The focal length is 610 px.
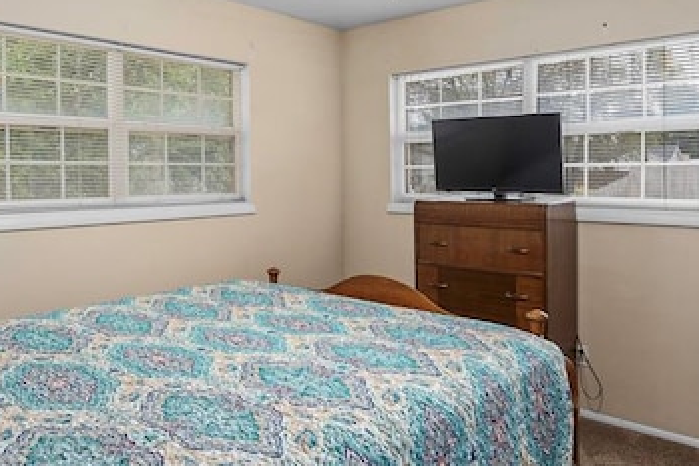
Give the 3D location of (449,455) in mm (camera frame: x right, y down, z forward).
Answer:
(233, 543, 1608)

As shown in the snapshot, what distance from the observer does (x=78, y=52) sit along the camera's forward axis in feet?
10.3

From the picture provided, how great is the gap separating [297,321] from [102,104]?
6.04 ft

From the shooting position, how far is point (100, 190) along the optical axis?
3278 millimetres

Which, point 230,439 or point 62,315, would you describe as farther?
point 62,315

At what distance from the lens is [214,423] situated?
1.42 meters

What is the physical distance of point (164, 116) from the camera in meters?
3.61

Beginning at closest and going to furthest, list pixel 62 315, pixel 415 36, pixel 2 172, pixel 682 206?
1. pixel 62 315
2. pixel 2 172
3. pixel 682 206
4. pixel 415 36

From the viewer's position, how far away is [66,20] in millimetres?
2933

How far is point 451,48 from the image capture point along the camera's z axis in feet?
13.5

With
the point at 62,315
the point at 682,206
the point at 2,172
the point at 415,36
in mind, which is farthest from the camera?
the point at 415,36

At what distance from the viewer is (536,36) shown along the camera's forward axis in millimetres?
3797

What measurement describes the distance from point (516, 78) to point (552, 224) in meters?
1.14

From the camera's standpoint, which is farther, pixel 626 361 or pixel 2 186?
pixel 626 361

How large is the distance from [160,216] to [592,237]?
2477 mm

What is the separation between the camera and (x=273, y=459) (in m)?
1.28

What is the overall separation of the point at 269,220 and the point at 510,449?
2.61 metres

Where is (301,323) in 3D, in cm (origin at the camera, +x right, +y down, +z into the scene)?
(-19, 34, 233)

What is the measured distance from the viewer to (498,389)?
1.85 metres

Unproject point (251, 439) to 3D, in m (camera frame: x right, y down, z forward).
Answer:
(-0.22, 0.45, 1.35)

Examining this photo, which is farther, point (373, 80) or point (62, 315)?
point (373, 80)

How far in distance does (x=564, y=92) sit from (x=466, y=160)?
0.74 metres

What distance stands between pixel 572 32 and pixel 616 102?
47 cm
